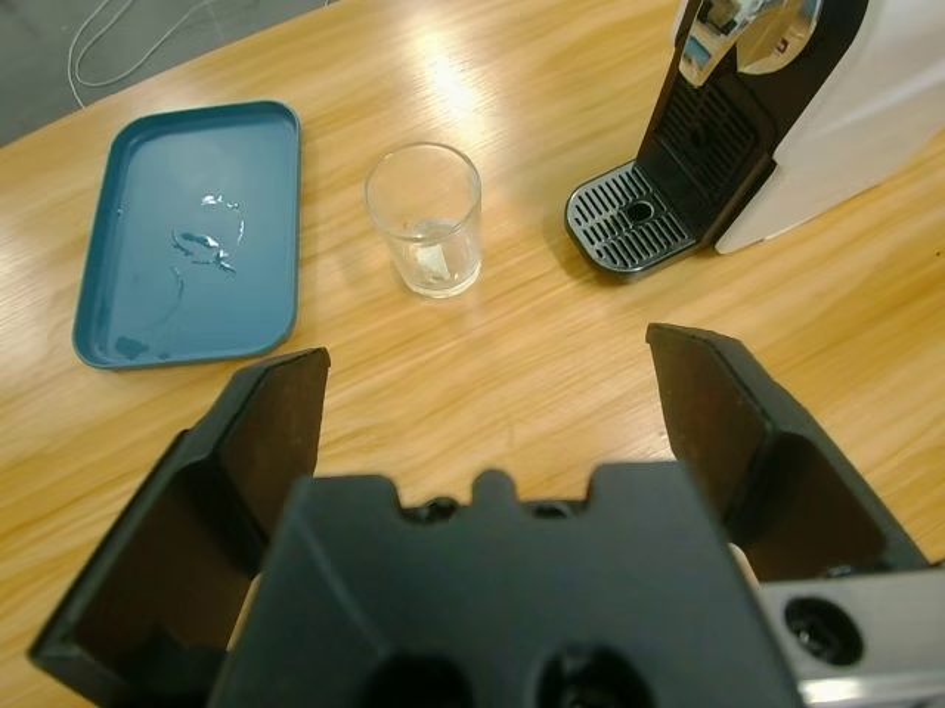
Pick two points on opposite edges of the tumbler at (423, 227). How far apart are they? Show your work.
Physical span ≈ 10.1 cm
Endpoints: (422, 142), (425, 295)
Span in the image = √((425 - 422)² + (295 - 142)²) = 153 px
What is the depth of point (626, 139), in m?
0.38
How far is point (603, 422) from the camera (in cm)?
30.8
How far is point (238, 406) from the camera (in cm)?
8.4
